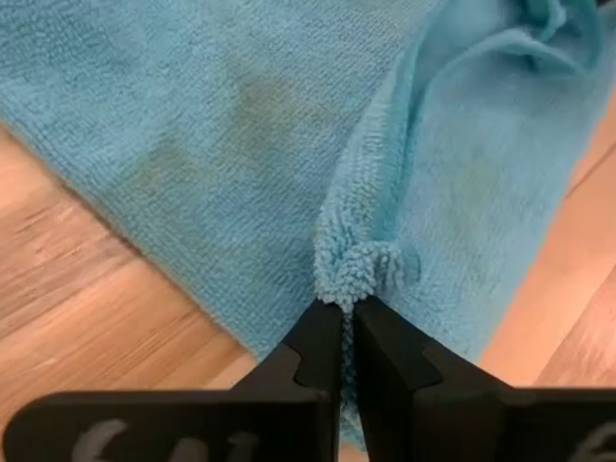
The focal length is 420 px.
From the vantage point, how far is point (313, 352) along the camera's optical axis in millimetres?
70

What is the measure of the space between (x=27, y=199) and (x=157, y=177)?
36mm

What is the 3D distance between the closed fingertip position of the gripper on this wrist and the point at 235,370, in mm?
42

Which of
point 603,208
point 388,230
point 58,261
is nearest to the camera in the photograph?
point 58,261

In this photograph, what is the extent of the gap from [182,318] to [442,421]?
0.093 meters

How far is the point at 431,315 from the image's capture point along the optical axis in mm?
146

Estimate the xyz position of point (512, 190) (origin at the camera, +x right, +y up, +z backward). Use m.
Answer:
(0.089, 0.017, -0.181)

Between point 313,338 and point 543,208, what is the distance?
15.7cm

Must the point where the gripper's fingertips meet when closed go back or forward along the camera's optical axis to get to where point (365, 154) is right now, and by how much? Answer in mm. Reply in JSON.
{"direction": "forward", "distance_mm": 28}

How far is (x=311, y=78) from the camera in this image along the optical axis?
157 mm

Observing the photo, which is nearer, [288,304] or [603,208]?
[288,304]

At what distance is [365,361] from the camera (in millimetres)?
83

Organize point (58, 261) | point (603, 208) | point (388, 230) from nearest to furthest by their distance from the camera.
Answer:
point (58, 261) < point (388, 230) < point (603, 208)

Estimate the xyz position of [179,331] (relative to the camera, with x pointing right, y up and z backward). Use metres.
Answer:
(-0.039, -0.030, -0.123)

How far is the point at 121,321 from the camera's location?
0.118 meters

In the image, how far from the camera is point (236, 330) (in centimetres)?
12.7

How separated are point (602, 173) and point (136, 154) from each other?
9.24 inches

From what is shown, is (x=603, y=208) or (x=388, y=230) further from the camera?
(x=603, y=208)

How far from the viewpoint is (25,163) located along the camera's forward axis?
0.389 ft

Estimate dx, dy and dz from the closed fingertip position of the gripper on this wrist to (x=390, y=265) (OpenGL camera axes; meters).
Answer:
(0.014, 0.011, -0.005)

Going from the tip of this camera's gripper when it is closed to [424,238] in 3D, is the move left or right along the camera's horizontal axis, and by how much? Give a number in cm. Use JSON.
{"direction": "right", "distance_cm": 3.4}

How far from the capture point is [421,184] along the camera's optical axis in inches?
6.28

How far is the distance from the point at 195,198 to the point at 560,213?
0.573 feet

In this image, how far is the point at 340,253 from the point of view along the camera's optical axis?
0.118m

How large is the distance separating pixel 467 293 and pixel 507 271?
0.026 meters

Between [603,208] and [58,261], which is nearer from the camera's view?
[58,261]

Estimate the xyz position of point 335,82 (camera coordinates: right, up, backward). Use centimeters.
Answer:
(1.0, 5.7, -16.1)
